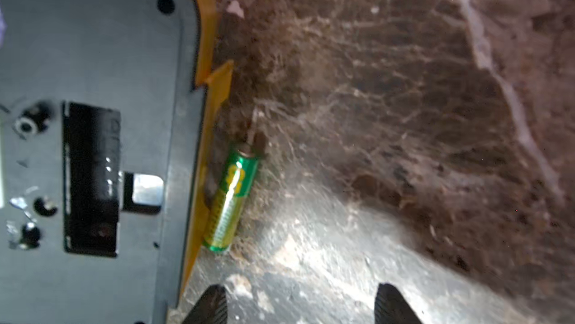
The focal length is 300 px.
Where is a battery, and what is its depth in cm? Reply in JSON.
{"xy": [231, 200], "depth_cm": 13.0}
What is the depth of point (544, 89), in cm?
8.6
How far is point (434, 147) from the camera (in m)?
0.101
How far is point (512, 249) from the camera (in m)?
0.095
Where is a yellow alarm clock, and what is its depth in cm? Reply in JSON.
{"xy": [92, 23], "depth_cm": 8.2}
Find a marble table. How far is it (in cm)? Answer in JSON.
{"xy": [454, 90], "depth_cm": 9.6}
